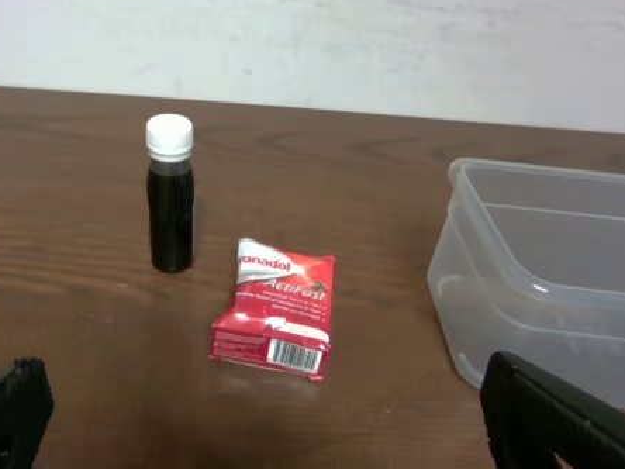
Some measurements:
How far sideways must you move the gripper to be aligned with the container at pixel <566, 272>? Roughly is fine. Answer: Looks like 26 centimeters right.
How far sideways must you move the gripper to be aligned with the white cap at pixel <169, 126>? Roughly is fine. Answer: Looks like 5 centimeters left.
Tool tip moves 12 centimeters along its heading. Still short of the container at pixel <566, 272> afterwards? Reply YES or NO. Answer: YES
